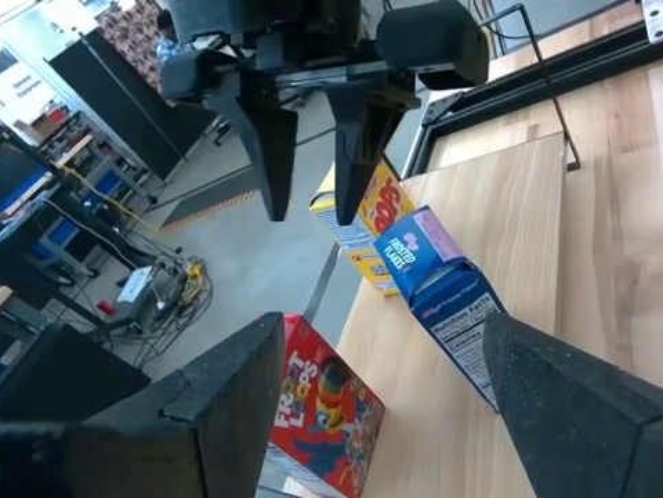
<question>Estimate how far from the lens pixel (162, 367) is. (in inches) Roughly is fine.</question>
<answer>around 98in</answer>
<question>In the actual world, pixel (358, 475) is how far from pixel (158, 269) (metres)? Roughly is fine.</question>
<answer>around 3.23m</answer>
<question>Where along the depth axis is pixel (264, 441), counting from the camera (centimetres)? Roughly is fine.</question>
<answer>around 9cm</answer>
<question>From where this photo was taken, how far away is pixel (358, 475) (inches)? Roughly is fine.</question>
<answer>around 12in</answer>
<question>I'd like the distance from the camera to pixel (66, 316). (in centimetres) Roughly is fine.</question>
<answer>around 322cm</answer>
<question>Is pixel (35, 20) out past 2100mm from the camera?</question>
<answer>yes</answer>
